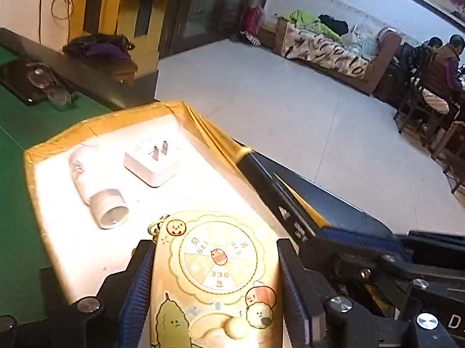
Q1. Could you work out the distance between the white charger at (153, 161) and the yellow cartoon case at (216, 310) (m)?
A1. 0.206 m.

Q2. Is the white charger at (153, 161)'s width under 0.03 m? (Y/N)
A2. N.

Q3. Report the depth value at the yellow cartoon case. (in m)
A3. 0.089 m.

